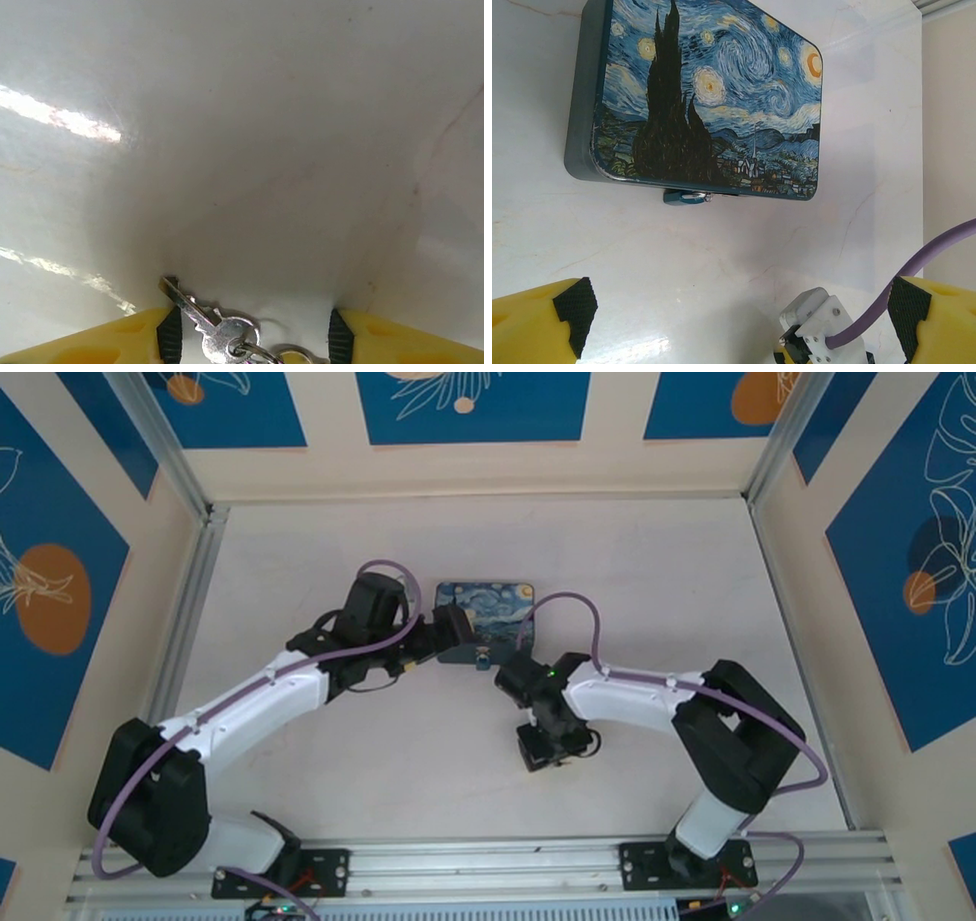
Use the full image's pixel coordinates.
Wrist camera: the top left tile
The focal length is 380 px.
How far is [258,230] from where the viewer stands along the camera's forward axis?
0.264 feet

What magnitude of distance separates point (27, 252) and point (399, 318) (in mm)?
89

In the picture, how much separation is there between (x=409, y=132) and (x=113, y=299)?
76 mm

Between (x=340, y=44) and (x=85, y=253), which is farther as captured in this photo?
(x=85, y=253)

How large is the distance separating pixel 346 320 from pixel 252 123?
4.7 centimetres

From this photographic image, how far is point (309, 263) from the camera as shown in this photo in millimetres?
84

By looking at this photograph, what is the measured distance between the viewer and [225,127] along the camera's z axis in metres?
0.070

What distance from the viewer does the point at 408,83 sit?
0.213 ft

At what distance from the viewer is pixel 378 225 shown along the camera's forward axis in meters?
0.079

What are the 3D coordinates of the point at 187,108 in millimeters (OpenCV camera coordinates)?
(-10, -13, 69)

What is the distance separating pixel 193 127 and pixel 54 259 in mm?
47

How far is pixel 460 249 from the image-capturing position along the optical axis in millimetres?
81

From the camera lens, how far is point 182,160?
0.074 meters

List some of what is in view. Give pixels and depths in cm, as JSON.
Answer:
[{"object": "key", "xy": [202, 319], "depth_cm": 9.3}, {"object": "counter", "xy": [233, 104], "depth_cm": 6.8}]

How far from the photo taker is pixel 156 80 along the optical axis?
0.067m

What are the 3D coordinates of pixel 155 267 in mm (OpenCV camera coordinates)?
(-20, 20, 87)

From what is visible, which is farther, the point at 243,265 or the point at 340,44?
the point at 243,265
